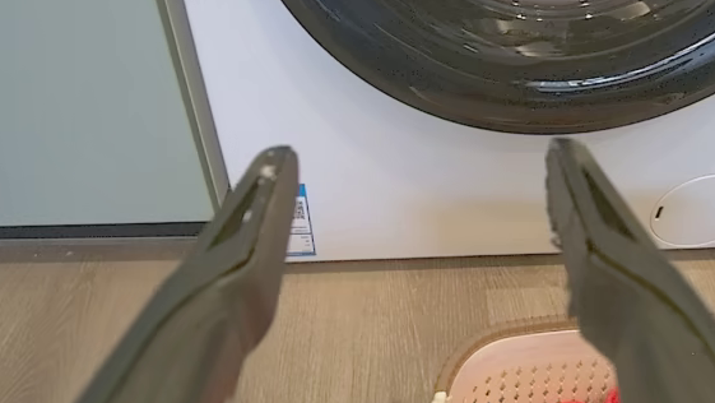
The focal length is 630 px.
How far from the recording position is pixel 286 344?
69.3 centimetres

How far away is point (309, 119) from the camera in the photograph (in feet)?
1.897

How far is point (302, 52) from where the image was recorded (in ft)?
1.722

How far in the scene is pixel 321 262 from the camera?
2.491 ft

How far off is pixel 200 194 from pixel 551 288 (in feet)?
1.275

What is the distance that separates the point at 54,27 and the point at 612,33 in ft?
1.510

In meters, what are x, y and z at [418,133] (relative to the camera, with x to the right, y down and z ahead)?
(0.056, -0.063, 0.580)

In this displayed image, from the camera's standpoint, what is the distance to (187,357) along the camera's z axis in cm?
7.5

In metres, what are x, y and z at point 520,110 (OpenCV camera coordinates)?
(0.136, -0.075, 0.513)

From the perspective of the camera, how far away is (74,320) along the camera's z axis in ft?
2.444

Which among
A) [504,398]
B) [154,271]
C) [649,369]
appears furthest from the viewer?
[154,271]

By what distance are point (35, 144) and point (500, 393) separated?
483 mm

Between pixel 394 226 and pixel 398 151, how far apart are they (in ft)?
0.352

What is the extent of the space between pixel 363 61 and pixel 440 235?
0.253 metres

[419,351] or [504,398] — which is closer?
[504,398]

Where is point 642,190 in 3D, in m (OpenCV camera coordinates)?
(0.289, -0.008, 0.618)

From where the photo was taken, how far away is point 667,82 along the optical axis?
47.8cm

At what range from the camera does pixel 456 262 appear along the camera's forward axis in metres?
0.737

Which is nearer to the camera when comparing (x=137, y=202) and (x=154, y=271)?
(x=137, y=202)

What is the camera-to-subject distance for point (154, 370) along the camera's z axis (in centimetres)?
7.3

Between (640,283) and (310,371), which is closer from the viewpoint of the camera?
(640,283)

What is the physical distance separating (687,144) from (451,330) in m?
0.305

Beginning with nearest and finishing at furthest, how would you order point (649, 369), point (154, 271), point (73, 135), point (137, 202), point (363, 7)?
point (649, 369) < point (363, 7) < point (73, 135) < point (137, 202) < point (154, 271)
